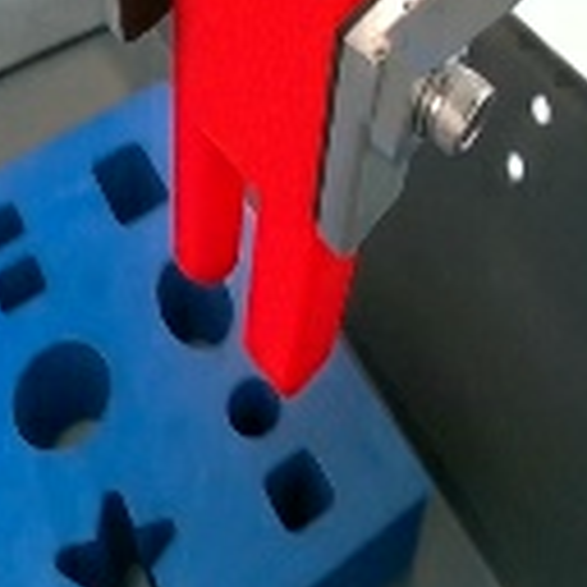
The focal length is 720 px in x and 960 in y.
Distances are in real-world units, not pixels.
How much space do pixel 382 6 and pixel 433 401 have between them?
0.238m

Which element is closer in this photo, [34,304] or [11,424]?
[11,424]

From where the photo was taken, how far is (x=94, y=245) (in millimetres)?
342

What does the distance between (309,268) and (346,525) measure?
135 mm

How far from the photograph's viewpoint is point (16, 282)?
0.341 m

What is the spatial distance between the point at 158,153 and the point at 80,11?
182 millimetres

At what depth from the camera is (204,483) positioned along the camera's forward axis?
282mm

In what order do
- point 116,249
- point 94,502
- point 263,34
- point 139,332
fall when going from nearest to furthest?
1. point 263,34
2. point 94,502
3. point 139,332
4. point 116,249

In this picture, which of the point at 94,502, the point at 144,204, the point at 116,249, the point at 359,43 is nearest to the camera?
the point at 359,43

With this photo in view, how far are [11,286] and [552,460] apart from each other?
247mm

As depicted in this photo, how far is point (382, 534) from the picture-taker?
0.909 feet

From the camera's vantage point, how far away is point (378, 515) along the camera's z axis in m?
0.277

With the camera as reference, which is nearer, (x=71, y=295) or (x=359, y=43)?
(x=359, y=43)

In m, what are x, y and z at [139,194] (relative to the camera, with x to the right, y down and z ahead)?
(-0.087, -0.042, 0.398)

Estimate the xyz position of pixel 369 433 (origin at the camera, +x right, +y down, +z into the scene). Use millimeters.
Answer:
(29, 41, 293)

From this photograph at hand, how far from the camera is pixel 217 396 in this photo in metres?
0.301

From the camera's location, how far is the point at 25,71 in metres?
0.486

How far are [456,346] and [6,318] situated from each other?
201 mm

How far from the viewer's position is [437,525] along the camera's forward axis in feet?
1.081

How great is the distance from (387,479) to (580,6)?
172mm

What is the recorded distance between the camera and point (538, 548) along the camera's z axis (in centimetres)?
29.7

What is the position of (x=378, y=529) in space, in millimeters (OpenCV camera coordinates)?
(31, 65, 275)

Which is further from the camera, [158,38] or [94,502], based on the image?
[158,38]
